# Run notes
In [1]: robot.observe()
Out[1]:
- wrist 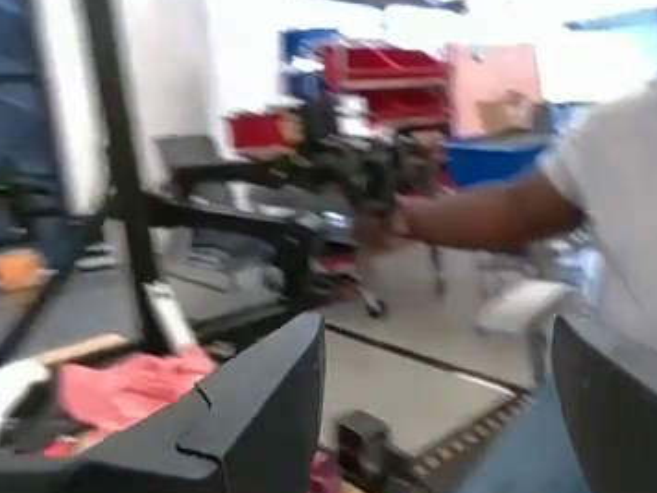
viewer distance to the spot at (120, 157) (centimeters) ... 79
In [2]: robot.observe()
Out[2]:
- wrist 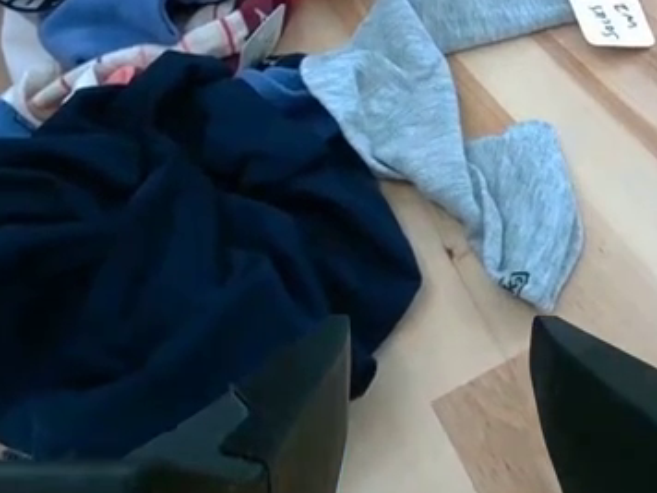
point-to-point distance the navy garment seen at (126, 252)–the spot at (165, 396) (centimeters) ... 5
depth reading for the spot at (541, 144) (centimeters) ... 23
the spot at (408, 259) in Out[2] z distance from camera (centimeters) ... 22
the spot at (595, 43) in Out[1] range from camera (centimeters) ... 411
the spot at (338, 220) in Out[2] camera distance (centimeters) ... 22
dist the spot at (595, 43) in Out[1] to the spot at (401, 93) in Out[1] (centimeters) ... 150
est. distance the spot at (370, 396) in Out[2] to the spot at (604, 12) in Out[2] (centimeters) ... 20
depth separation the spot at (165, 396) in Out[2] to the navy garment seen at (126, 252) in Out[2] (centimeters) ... 3
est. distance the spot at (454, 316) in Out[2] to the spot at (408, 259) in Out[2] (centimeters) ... 3
